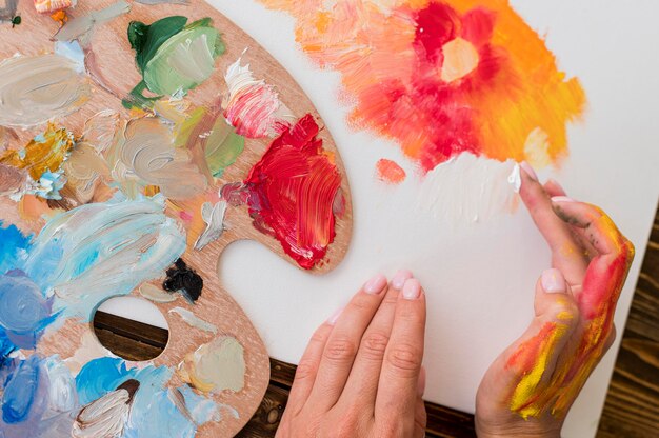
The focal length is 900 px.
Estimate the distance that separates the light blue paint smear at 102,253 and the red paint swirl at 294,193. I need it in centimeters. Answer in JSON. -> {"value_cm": 10.3}
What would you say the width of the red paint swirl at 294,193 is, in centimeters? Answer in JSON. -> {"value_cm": 5.7}
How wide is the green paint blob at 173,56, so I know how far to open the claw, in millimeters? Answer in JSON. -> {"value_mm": 38}
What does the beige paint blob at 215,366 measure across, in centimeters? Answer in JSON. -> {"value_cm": 2.5}
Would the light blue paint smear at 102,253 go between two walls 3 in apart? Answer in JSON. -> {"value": true}
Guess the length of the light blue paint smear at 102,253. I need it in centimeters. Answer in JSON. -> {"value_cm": 7.8}
